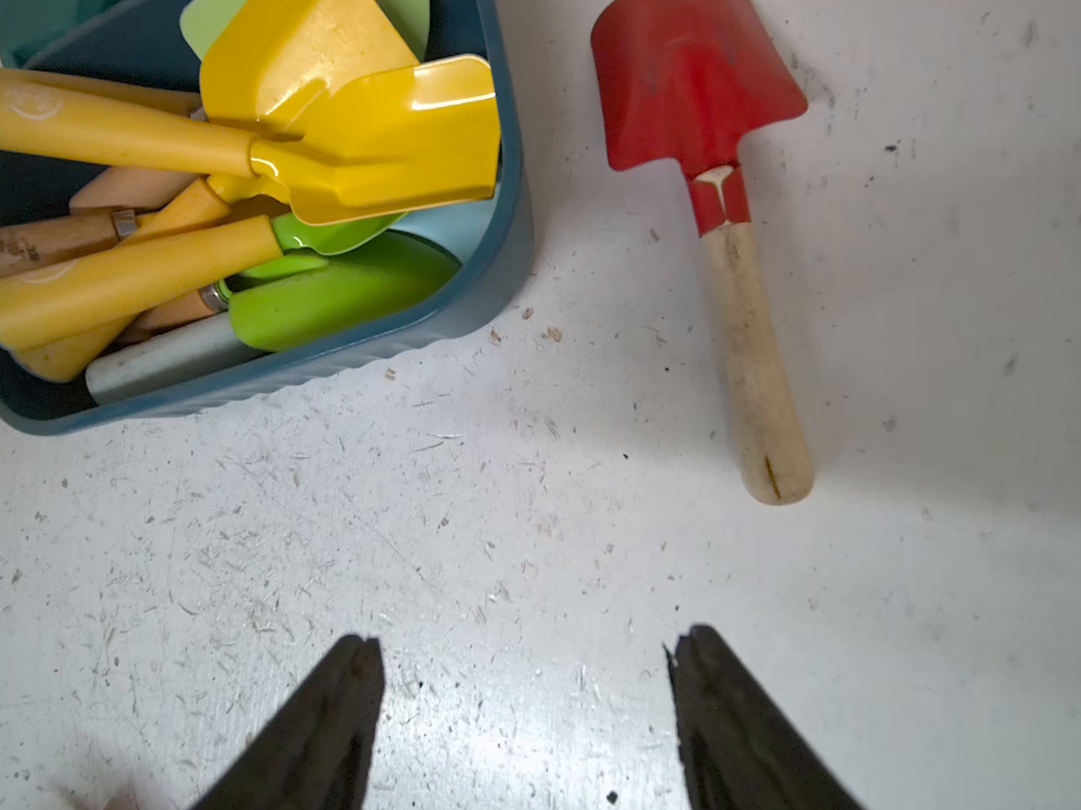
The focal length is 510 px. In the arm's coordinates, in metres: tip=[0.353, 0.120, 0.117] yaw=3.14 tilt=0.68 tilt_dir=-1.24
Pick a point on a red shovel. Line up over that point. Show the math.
Red shovel: pixel (689, 80)
Spot straight below the gripper: (588, 563)
Error right in the picture ≈ 0.044 m
Error up in the picture ≈ 0.166 m
Picture right, in the arm's axes = (cos(yaw), sin(yaw)) = (cos(3.14), sin(3.14)) = (-1.000, 0.002)
Picture up, in the arm's axes = (-sin(yaw), cos(yaw)) = (-0.002, -1.000)
Move = error right × picture right + error up × picture up = 0.044 × (-1.000, 0.002) + 0.166 × (-0.002, -1.000) = (-0.044, -0.166) m
Target = tip + move = (0.353, 0.120) + (-0.044, -0.166) = (0.309, -0.046) m
Length of the move = √((-0.044)² + (-0.166)²) = 0.172 m
Lined up already (within 0.02 m)? 0.172 ≥ 0.02, so no
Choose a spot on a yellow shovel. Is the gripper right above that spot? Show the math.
Yellow shovel: pixel (374, 143)
Spot straight below the gripper: (588, 563)
Error right in the picture ≈ -0.080 m
Error up in the picture ≈ 0.157 m
Picture right, in the arm's axes = (cos(yaw), sin(yaw)) = (cos(3.14), sin(3.14)) = (-1.000, 0.002)
Picture up, in the arm's axes = (-sin(yaw), cos(yaw)) = (-0.002, -1.000)
Move = error right × picture right + error up × picture up = -0.080 × (-1.000, 0.002) + 0.157 × (-0.002, -1.000) = (0.080, -0.157) m
Target = tip + move = (0.353, 0.120) + (0.080, -0.157) = (0.433, -0.037) m
Length of the move = √(0.080² + (-0.157)²) = 0.176 m
Lined up (within 0.02 m)? 0.176 ≥ 0.02, so no
